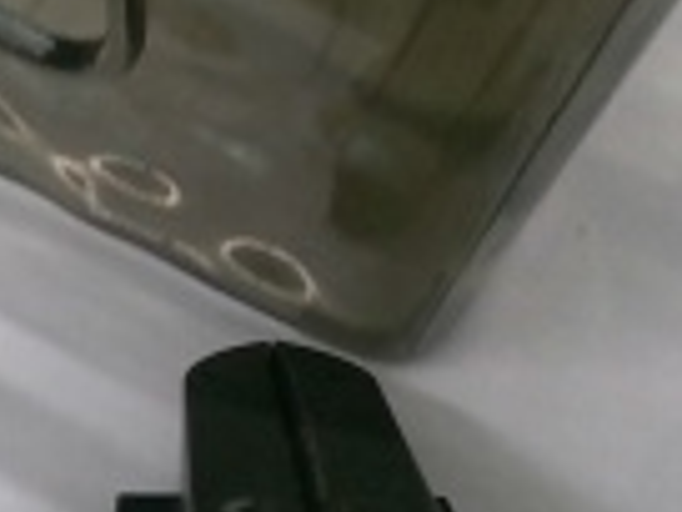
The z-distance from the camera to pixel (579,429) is 11.8 cm.
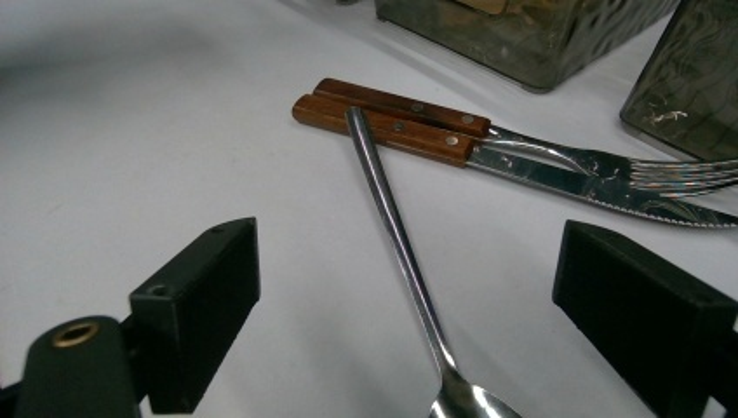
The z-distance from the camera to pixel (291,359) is 12.7 cm.
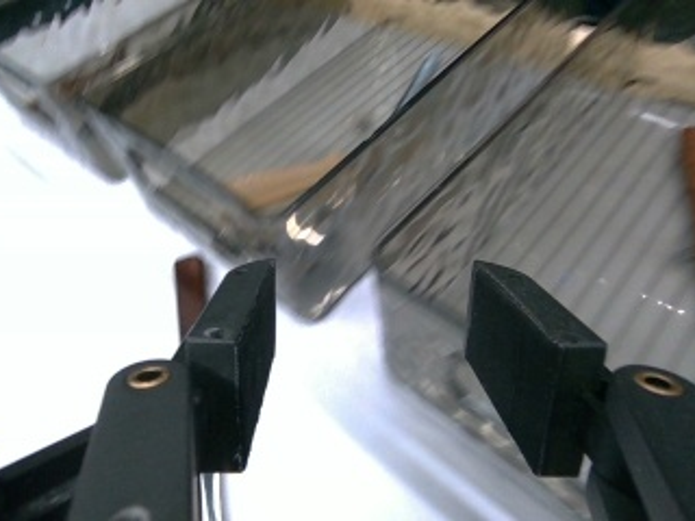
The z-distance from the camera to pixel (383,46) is 36.2 cm.
